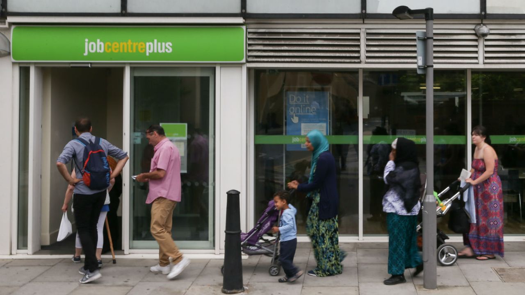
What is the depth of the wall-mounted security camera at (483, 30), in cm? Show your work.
Edges: (474, 30), (490, 30)
Physical size ~ 22.9 cm
Size in the image = 490 - 474 = 16 px
Focal length ~ 600 px
Depth = focal length * physical size / size in the image = 600 * 22.9 / 16 = 858.8 cm
